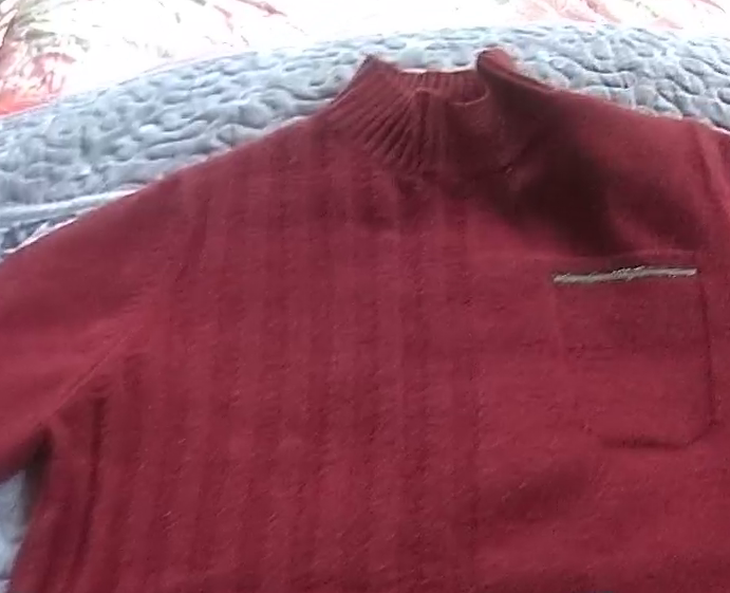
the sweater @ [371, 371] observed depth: 0.317 m
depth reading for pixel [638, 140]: 0.341 m
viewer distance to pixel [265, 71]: 0.453 m
